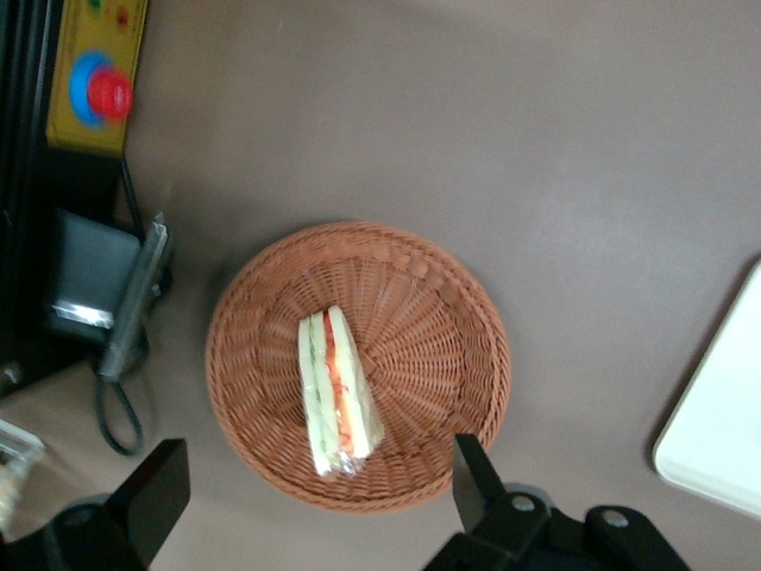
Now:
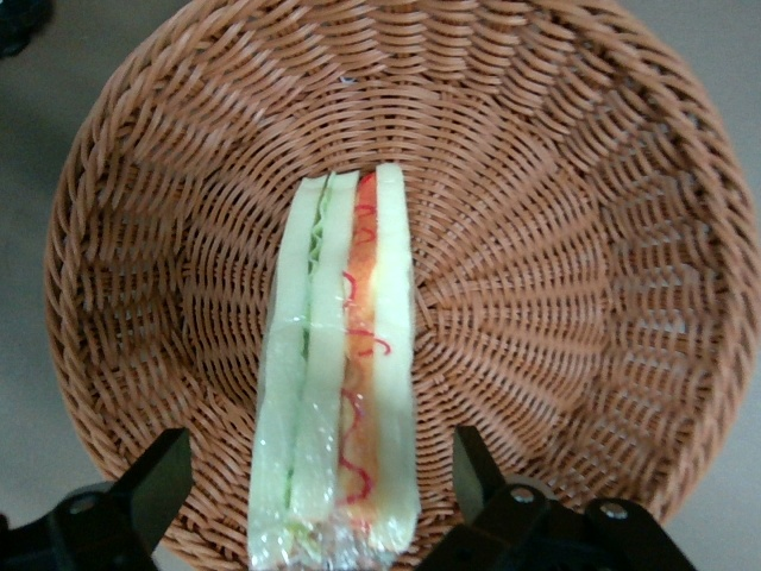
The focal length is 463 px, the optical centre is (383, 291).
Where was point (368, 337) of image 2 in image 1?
[339, 385]
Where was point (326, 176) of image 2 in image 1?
[309, 316]
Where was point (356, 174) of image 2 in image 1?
[321, 314]
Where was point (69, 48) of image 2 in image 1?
[181, 289]
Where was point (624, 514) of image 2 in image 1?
on the gripper
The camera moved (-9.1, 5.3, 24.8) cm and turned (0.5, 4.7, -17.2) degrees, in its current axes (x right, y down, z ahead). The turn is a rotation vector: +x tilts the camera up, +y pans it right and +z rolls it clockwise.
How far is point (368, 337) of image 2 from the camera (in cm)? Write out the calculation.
Same point in image 1: (339, 385)
Lens distortion: small
Corrected for the turn = (339, 385) rotated by (-0.5, -4.7, 17.2) degrees = (274, 367)
Parallax in x = 274 - 368 = -94 px
Pixels from centre = 274 - 383 = -109 px
Depth = (focal length * move right - pixels from centre * move ahead) / parallax = (463 * (-9.1) - (-109) * 24.8) / (-94) = (-4213.3 - (-2703.2)) / (-94) = -1510.1 / (-94) = 16.1 cm
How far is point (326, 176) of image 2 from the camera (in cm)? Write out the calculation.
Same point in image 1: (309, 316)
Lens distortion: small
Corrected for the turn = (309, 316) rotated by (-0.5, -4.7, 17.2) degrees = (265, 291)
Parallax in y = 291 - 176 = 115 px
Pixels from centre = 291 - 291 = 0 px
Depth = (focal length * move down - pixels from centre * move ahead) / parallax = (463 * 5.3 - 0 * 24.8) / 115 = (2453.9 - 0) / 115 = 2453.9 / 115 = 21.3 cm
